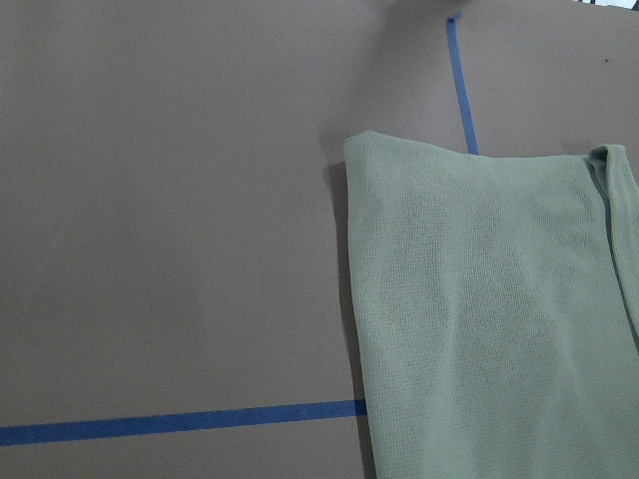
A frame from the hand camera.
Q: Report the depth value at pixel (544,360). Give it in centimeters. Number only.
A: 35.1
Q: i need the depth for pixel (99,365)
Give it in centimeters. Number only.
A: 27.9
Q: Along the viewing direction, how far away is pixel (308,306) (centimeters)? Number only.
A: 32.3
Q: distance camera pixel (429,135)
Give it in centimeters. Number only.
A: 40.0
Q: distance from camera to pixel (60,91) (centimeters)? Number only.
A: 32.9
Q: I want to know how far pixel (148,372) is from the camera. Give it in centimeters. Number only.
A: 28.4
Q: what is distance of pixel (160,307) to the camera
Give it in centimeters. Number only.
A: 29.8
